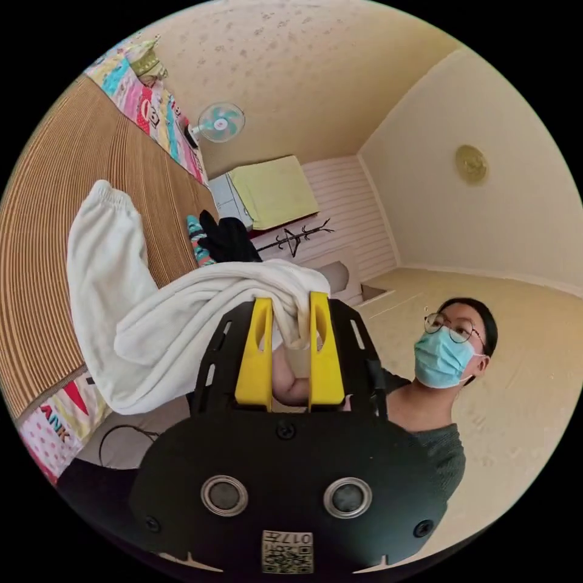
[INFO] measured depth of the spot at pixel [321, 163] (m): 2.7
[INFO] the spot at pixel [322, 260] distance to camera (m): 3.1
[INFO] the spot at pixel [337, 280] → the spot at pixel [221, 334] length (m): 3.3
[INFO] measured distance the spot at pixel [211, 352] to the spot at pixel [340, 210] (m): 3.4
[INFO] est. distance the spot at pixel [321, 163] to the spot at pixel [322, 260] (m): 1.9
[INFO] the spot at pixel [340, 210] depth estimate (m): 2.9
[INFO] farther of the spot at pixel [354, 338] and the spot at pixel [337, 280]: spot at pixel [337, 280]
